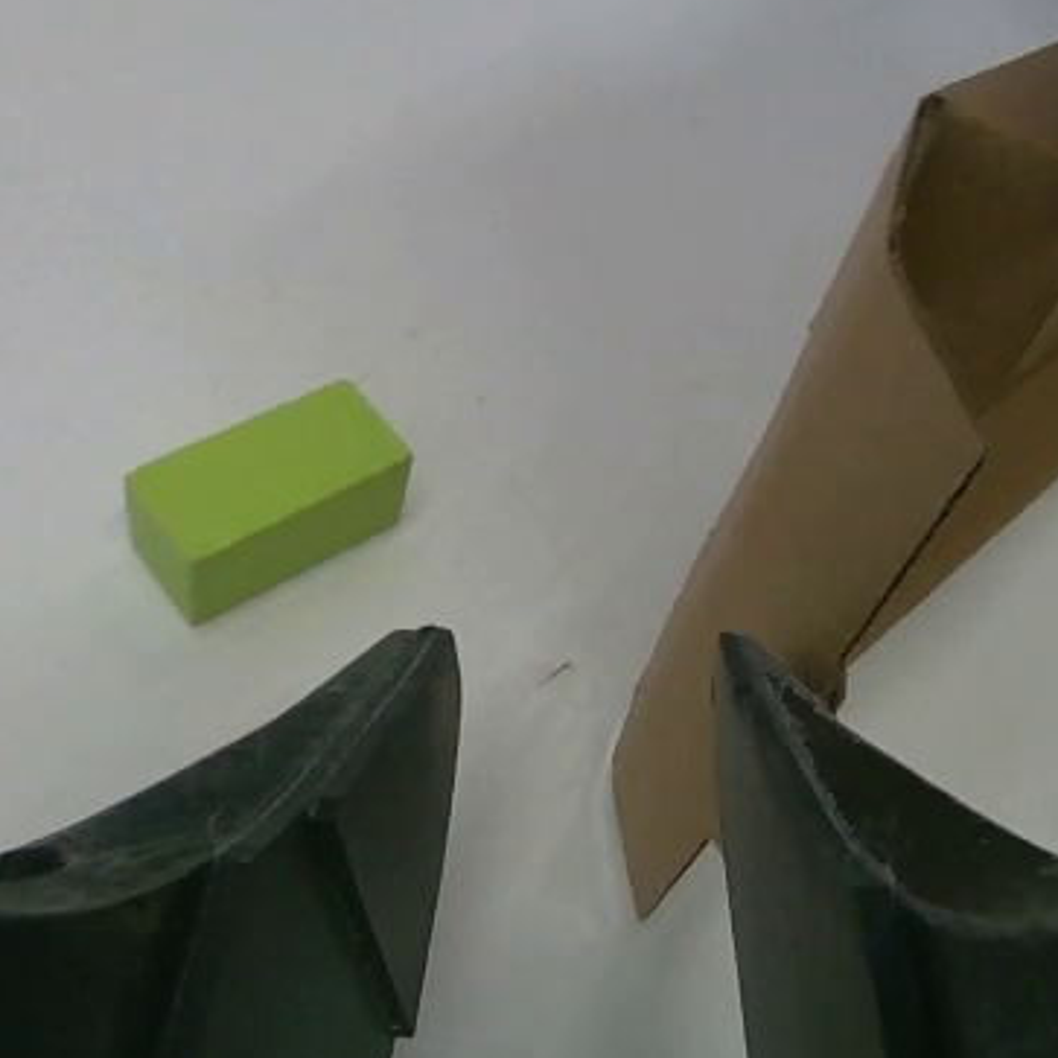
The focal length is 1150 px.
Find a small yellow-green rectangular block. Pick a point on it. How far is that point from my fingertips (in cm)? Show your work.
Where the fingertips would meet: at (580, 648), depth ≈ 15.0 cm
Small yellow-green rectangular block: at (266, 499), depth ≈ 21.9 cm
Ahead = object depth − fingertip depth = 21.9 − 15.0 = 6.9 cm
Right of the fingertips ≈ -6.3 cm
Down from the fingertips ≈ -2.1 cm
Distance = √(ahead² + right² + down²) = √(6.9² + (-6.3)² + (-2.1)²) = 9.6 cm
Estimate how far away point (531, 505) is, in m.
0.265
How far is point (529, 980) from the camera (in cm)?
20.3
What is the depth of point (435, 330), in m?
0.289
